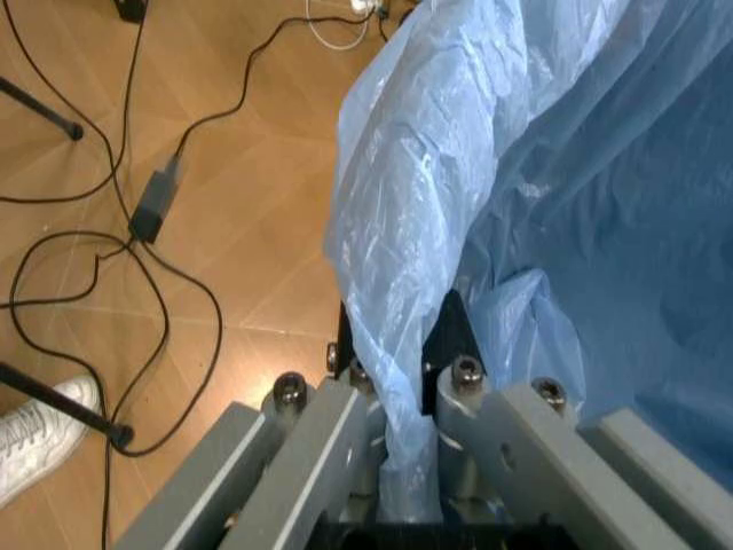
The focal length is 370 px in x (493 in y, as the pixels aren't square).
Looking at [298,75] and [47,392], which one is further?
[298,75]

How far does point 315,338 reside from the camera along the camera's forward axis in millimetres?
835

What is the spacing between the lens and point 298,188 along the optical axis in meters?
0.938

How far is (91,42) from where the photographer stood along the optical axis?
99.4 cm

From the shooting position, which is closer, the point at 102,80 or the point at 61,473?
the point at 61,473

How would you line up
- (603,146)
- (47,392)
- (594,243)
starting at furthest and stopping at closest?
1. (47,392)
2. (594,243)
3. (603,146)

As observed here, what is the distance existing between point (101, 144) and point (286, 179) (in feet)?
1.509

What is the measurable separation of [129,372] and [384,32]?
0.961 meters

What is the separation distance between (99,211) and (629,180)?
101.7cm

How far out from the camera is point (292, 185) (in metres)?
0.939

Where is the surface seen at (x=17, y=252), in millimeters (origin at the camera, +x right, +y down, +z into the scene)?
(-766, -36, 815)

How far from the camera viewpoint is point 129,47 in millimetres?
1004

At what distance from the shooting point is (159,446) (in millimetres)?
739

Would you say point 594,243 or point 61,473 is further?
point 61,473

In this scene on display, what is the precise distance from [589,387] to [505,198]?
11.5 cm

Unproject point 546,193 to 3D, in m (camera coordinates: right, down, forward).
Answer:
(0.100, -0.033, 0.202)

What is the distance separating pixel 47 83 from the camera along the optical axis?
94.3 cm

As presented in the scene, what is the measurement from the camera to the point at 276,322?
836 mm

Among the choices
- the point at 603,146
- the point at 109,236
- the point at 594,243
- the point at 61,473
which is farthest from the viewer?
the point at 109,236

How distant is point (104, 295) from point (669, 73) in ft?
3.161

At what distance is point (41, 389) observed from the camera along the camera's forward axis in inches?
22.23

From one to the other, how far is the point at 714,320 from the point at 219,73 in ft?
3.578

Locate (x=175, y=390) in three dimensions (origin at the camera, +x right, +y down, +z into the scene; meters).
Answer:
(-0.394, 0.181, 0.772)
